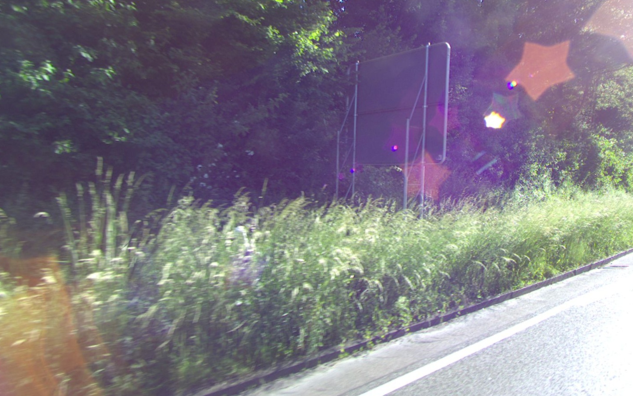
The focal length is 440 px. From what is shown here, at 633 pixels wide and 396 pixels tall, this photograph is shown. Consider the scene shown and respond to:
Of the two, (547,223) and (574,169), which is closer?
(547,223)

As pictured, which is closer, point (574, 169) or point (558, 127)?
point (574, 169)

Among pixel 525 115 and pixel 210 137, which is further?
pixel 525 115

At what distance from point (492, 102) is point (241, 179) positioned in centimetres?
1325

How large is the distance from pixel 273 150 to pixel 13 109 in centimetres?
410

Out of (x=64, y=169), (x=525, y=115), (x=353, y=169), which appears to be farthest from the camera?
(x=525, y=115)

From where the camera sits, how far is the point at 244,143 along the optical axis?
26.1 feet

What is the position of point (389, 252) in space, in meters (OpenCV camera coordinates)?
(1.01, 0.72, 6.19)

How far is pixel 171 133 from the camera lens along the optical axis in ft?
23.9

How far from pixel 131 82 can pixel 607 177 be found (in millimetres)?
28921

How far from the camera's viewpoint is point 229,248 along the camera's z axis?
6264 millimetres

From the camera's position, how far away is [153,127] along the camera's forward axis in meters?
6.86

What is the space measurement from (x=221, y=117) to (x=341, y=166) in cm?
346

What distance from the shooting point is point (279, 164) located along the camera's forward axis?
8630 millimetres

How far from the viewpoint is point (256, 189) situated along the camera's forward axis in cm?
832

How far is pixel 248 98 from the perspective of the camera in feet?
29.1

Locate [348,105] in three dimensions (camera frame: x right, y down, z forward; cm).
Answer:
(69, -195, 962)

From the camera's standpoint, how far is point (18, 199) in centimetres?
560

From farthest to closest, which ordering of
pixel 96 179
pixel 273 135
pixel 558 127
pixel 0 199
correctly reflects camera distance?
pixel 558 127
pixel 273 135
pixel 96 179
pixel 0 199

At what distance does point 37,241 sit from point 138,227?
1002 mm

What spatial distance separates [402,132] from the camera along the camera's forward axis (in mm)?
8631

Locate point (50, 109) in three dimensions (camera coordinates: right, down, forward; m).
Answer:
(-3.60, -1.15, 5.83)

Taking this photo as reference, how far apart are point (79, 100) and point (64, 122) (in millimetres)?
384
